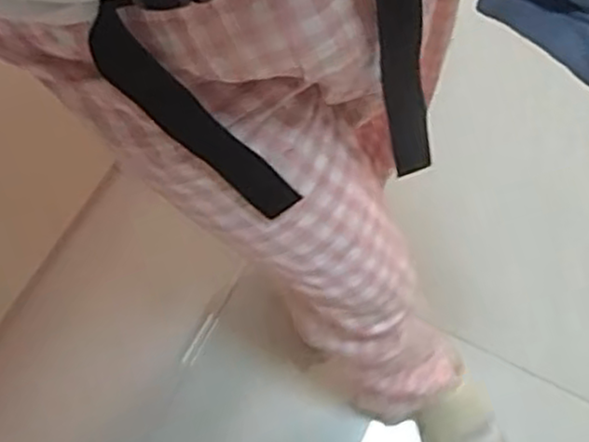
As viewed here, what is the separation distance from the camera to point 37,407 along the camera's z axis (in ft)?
3.764

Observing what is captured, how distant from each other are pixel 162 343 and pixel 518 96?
73.7 centimetres

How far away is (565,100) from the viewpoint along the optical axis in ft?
4.168

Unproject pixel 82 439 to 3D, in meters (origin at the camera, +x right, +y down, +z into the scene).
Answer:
(-0.308, 0.319, 1.161)

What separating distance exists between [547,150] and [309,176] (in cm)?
80.7

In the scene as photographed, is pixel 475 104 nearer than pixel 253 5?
No

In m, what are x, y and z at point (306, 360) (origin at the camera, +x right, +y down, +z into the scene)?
(0.019, 0.208, 1.132)

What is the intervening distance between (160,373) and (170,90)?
2.865 feet

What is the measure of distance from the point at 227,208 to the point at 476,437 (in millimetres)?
655

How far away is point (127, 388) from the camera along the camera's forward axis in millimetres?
1205

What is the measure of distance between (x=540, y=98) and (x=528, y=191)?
0.173 meters

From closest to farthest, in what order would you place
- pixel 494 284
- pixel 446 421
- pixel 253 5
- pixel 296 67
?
pixel 253 5
pixel 296 67
pixel 446 421
pixel 494 284

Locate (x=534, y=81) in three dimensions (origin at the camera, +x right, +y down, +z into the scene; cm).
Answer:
(42.8, -25.0, 127.5)

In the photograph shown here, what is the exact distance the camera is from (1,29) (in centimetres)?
46.9

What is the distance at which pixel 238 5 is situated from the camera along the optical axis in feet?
1.304

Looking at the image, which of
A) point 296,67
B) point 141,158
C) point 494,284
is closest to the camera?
point 296,67

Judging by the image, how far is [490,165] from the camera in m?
1.251

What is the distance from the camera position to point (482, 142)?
1.251 m

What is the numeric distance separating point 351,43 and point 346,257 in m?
0.242

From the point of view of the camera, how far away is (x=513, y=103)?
1269 millimetres

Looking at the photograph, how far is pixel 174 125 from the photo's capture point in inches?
18.28

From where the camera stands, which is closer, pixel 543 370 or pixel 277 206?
pixel 277 206

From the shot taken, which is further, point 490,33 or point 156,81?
point 490,33
